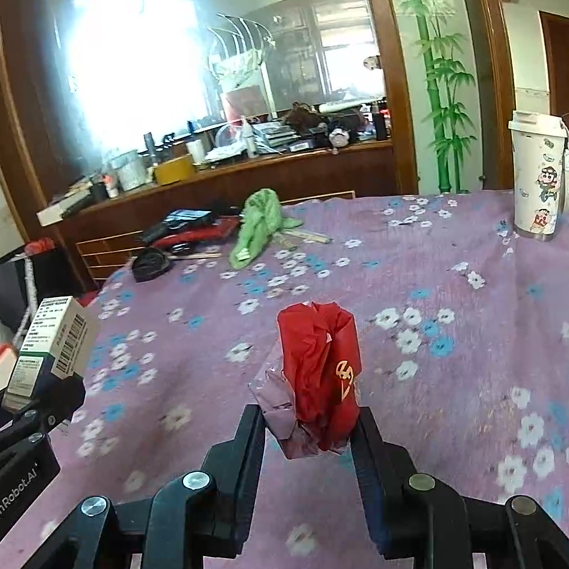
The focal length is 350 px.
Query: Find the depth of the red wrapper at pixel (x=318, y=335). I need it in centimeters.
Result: 10.5 centimeters
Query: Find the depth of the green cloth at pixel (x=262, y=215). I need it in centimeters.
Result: 52.0 centimeters
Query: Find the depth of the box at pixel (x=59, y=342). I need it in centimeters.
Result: 16.2 centimeters
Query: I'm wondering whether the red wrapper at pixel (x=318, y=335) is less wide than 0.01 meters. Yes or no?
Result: No
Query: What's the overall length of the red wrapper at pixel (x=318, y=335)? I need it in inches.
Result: 1.8 inches
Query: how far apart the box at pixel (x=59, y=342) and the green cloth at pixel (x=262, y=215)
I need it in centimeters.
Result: 40.9 centimeters
